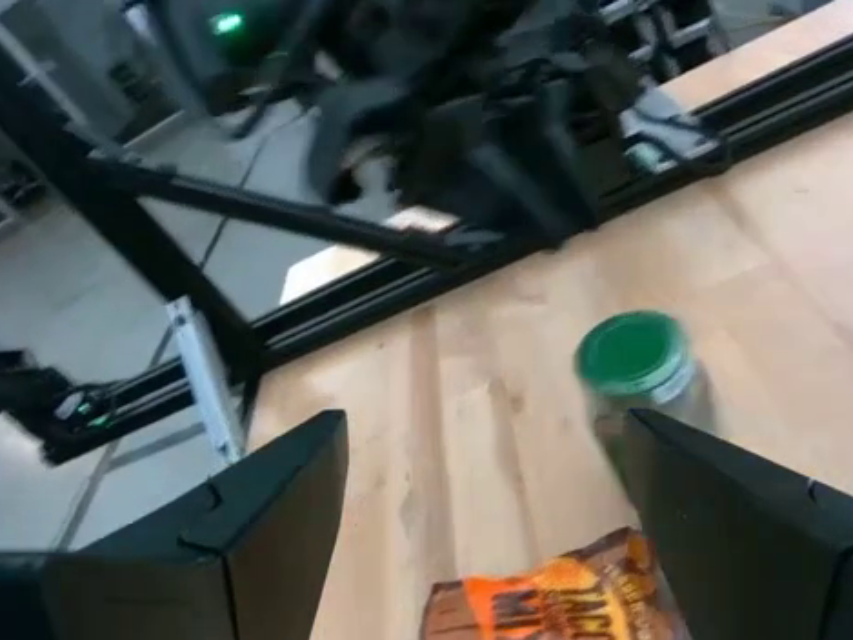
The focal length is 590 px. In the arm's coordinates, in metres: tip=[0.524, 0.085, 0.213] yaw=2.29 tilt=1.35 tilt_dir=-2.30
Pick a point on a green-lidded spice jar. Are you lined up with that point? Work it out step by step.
Green-lidded spice jar: at (639, 370)
Where the gripper would land if lowered straight down: below the picture
Gap right in the picture ≈ 0.031 m
Gap up in the picture ≈ 0.096 m
Picture right, in the arm's axes = (cos(yaw), sin(yaw)) = (cos(2.29), sin(2.29)) = (-0.659, 0.752)
Picture up, in the arm's axes = (-sin(yaw), cos(yaw)) = (-0.752, -0.659)
Move = gap right × picture right + gap up × picture up = 0.031 × (-0.659, 0.752) + 0.096 × (-0.752, -0.659) = (-0.093, -0.040) m
Target = tip + move = (0.524, 0.085) + (-0.093, -0.040) = (0.431, 0.045) m
Distance to move = √((-0.093)² + (-0.040)²) = 0.101 m
Lined up (within 0.02 m)? 0.101 ≥ 0.02, so no
